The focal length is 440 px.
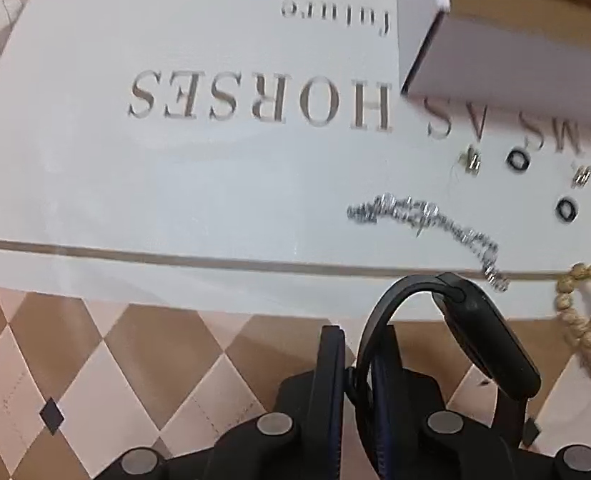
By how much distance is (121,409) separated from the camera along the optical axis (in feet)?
0.609

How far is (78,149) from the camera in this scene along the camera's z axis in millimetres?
212

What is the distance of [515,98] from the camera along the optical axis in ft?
0.694

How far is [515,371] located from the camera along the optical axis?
11.3 cm

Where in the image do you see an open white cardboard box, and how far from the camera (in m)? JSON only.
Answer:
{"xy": [537, 53], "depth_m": 0.170}

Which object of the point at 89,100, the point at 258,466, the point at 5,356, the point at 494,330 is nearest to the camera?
the point at 258,466

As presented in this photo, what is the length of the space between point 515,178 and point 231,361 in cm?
17.3

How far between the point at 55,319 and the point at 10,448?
0.080 metres

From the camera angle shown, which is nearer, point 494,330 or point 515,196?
point 494,330

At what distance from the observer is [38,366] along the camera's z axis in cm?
18.8

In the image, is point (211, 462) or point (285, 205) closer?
point (211, 462)

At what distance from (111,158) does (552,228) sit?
0.237 m

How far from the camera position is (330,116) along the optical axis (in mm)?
219

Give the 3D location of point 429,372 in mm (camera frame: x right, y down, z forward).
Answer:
(62, 63, 192)

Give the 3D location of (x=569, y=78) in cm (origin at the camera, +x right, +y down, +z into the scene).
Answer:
(14.0, -8.3, 18.3)

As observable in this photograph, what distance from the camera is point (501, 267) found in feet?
0.668

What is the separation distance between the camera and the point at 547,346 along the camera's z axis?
0.195 m

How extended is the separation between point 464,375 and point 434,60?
0.502 feet

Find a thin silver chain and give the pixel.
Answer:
(462,233)

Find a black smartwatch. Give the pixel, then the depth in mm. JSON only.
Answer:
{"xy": [484, 336], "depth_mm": 115}
